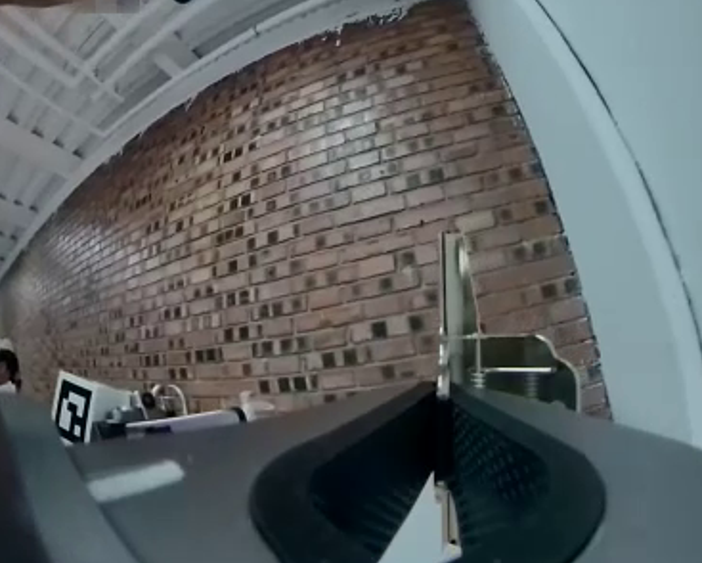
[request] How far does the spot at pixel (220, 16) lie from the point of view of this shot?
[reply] 52.3 in
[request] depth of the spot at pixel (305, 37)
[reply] 45.3 in
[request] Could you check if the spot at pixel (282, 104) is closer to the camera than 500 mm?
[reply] No
